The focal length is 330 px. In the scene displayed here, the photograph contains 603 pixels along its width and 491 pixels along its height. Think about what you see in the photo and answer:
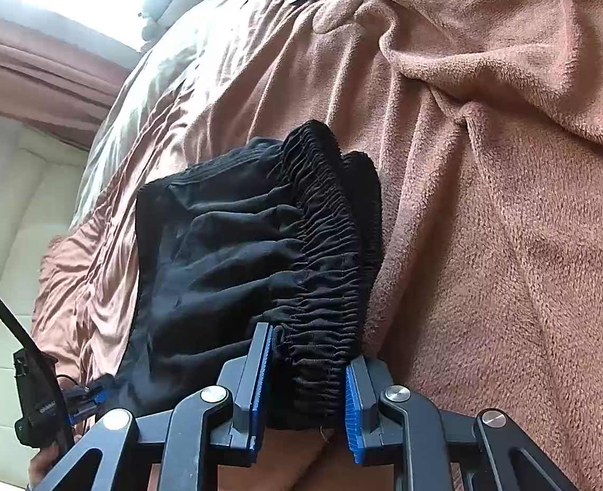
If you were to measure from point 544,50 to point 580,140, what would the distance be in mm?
43

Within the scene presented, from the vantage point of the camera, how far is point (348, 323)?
0.363 ft

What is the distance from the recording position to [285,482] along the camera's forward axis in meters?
0.147

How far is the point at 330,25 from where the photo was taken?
205 mm

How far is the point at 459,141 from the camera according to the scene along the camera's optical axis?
13.7cm

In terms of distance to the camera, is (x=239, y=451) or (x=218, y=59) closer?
(x=239, y=451)

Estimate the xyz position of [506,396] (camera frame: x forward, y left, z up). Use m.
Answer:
(0.098, -0.077, -0.056)

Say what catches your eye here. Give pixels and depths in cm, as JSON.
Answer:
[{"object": "gathered elastic waistband", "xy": [324, 274], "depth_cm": 12.3}]

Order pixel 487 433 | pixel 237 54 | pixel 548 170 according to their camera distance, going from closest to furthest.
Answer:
pixel 487 433, pixel 548 170, pixel 237 54

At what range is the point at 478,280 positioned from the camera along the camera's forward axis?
0.121 m

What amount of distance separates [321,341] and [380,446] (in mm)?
47

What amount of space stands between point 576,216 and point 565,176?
0.017 meters

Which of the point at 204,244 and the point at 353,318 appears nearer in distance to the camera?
the point at 353,318

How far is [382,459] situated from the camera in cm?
6.9

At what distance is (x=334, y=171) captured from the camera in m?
0.133

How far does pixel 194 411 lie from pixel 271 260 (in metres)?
0.077

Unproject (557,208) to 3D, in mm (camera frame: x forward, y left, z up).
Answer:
(99, -97, 15)

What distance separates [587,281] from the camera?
0.084m
